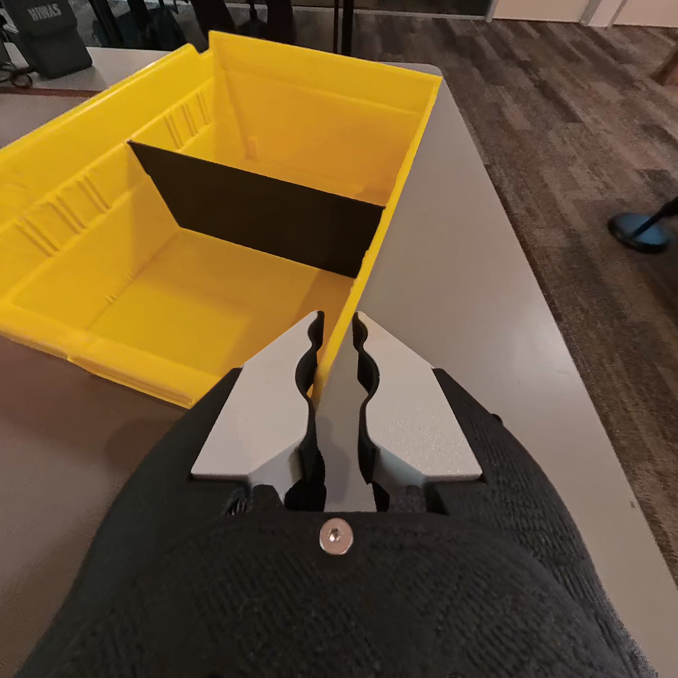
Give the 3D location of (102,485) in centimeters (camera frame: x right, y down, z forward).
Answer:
(-14.1, 8.7, 16.9)

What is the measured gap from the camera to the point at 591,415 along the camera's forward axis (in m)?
0.20

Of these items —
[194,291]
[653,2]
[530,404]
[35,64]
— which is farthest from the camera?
[653,2]

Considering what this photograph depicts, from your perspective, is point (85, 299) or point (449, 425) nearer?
point (449, 425)

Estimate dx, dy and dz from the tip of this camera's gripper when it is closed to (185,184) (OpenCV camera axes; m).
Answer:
(-0.117, -0.105, 0.065)

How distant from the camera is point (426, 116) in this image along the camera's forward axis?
0.662 ft

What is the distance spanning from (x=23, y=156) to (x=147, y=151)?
2.70 inches

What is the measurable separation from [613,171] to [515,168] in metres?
0.56

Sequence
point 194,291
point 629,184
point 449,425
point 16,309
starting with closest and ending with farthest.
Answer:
point 449,425 < point 16,309 < point 194,291 < point 629,184

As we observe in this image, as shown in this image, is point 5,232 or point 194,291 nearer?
point 5,232

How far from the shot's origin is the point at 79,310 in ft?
0.67

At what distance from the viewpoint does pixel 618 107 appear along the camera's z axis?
1.93m

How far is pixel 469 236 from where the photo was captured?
0.29 m

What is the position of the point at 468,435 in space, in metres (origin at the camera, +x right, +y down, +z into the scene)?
(0.033, 0.025, 0.072)

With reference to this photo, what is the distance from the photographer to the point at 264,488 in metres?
0.06

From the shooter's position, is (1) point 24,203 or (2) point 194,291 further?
(2) point 194,291

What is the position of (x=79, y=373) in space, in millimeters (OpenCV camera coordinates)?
(-184, 24, 202)

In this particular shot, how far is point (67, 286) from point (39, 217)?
4.4cm

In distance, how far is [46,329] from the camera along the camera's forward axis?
0.15 meters

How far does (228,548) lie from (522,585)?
48 mm

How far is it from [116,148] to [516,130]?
7.453ft

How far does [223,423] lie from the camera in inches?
2.99

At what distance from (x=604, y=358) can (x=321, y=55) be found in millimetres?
1230

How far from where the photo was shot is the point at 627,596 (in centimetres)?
15.4

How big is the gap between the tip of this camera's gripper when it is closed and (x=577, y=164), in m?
2.16

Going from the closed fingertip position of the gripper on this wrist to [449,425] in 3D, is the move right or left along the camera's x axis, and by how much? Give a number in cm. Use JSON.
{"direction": "right", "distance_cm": 2.9}

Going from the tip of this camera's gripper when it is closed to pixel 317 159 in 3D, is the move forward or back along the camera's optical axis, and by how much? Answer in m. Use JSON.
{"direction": "forward", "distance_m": 0.148}
